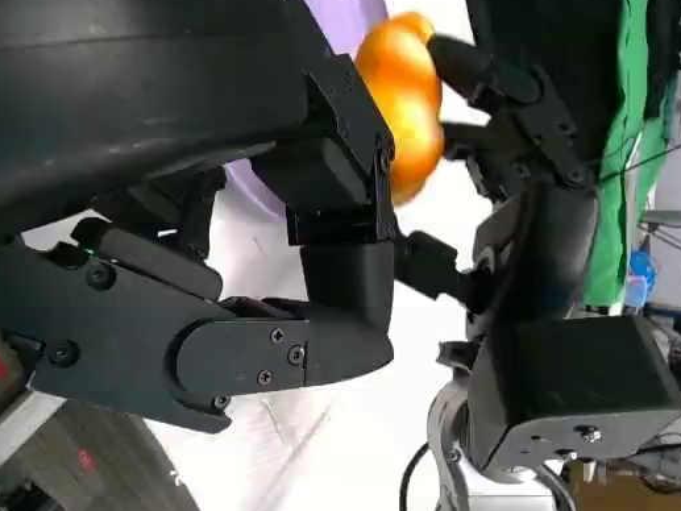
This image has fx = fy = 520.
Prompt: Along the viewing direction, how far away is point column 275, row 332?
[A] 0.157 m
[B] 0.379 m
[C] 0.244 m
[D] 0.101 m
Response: D

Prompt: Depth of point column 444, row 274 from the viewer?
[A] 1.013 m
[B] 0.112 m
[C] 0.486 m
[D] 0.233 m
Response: D

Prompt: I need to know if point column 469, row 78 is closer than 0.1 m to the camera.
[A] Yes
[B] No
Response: B

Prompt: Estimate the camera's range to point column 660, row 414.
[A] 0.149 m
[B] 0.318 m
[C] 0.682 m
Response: A

